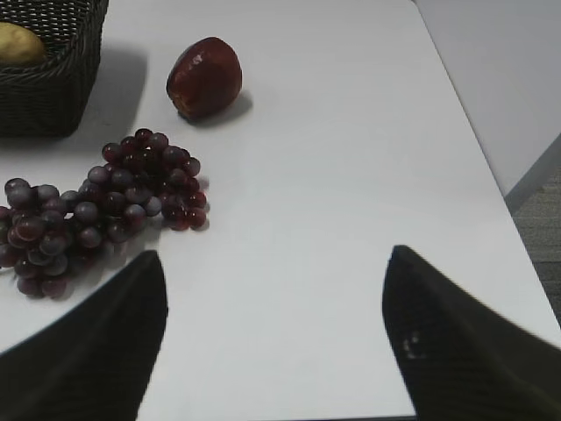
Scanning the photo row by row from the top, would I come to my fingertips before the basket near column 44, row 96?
No

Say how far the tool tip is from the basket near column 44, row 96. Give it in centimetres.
About 37.0 cm

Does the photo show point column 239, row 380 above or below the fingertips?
Below

